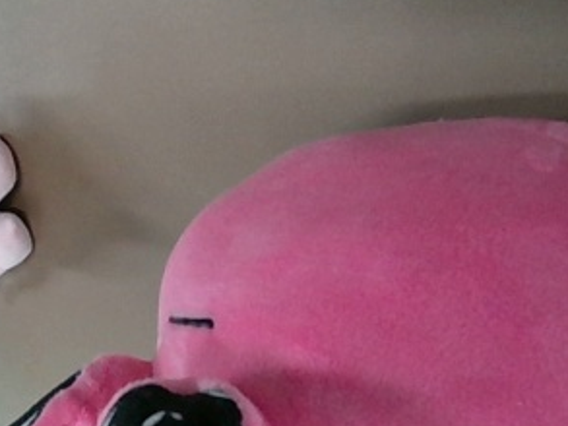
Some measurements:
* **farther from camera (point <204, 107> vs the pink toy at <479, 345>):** point <204, 107>
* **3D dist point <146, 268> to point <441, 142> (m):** 0.271
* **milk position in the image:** not in frame
